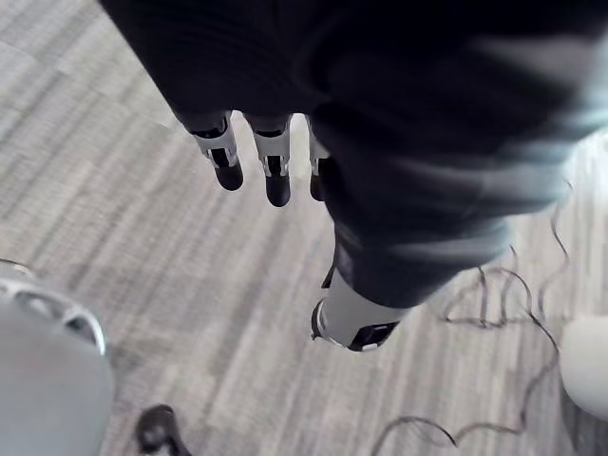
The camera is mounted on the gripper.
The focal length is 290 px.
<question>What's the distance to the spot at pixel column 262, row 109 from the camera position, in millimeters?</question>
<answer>68</answer>
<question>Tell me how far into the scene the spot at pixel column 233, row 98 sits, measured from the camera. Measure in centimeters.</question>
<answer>6.8</answer>
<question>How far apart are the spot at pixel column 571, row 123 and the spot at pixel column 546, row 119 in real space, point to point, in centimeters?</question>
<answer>0.5</answer>
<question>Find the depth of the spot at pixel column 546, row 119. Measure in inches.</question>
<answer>1.7</answer>
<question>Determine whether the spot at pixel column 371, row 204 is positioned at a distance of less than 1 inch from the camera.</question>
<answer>nope</answer>
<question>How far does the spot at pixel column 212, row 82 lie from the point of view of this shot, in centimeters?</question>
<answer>6.4</answer>
